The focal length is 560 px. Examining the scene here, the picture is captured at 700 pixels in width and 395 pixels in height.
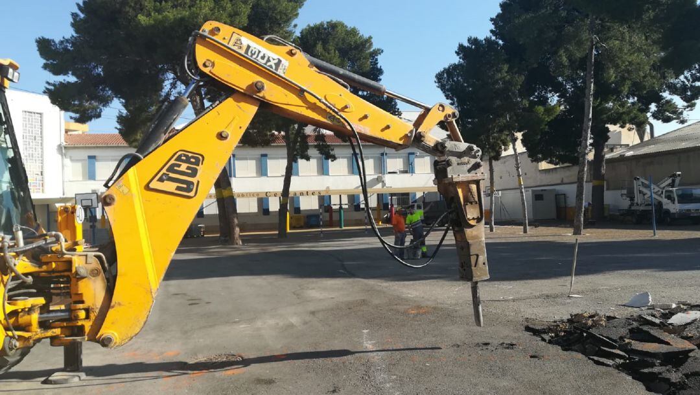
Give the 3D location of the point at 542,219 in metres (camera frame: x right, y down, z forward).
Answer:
(14.57, 1.67, 42.41)

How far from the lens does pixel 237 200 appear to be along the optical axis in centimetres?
4422

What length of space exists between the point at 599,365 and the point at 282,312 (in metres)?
5.32

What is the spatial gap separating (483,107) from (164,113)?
24.6 metres

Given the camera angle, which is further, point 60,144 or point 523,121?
point 60,144

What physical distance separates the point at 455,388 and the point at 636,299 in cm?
491

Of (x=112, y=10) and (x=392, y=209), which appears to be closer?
(x=112, y=10)

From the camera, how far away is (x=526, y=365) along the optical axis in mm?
5973

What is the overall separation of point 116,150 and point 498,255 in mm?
34039

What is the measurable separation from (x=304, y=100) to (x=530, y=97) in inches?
1153

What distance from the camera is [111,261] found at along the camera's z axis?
5.05 meters

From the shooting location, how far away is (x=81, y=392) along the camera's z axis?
18.9 ft

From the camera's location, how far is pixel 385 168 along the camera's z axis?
4569 cm

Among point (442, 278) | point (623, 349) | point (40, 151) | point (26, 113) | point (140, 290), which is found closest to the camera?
point (140, 290)

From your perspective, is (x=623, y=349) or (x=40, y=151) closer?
(x=623, y=349)

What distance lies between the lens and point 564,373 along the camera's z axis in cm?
570

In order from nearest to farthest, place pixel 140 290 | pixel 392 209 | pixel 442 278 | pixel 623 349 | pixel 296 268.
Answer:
1. pixel 140 290
2. pixel 623 349
3. pixel 442 278
4. pixel 296 268
5. pixel 392 209

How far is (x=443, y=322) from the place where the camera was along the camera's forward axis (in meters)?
8.11

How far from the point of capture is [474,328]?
7648mm

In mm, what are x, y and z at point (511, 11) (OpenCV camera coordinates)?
(8923, -10265, 30969)

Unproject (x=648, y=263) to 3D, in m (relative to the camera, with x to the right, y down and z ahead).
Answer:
(7.38, 1.64, 13.88)

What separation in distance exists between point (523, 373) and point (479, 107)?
24.1 m

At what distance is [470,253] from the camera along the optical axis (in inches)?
249
